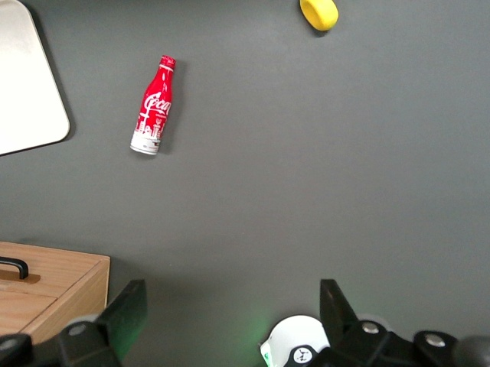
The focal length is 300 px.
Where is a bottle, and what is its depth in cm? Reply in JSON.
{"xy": [157, 99], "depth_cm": 55.9}
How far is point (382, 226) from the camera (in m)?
0.660
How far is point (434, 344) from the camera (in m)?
0.087
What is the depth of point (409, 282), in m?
0.689
